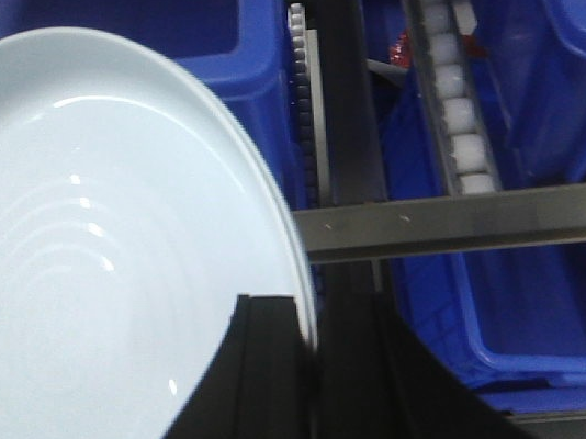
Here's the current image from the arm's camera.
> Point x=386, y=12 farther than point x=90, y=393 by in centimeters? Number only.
108
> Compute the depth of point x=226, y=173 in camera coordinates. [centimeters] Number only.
14
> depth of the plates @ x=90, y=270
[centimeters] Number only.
16
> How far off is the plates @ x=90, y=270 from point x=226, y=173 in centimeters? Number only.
5
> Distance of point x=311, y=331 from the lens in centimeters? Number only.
10
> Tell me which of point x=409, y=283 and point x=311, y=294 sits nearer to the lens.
point x=311, y=294
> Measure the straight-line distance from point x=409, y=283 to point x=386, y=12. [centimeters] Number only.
74
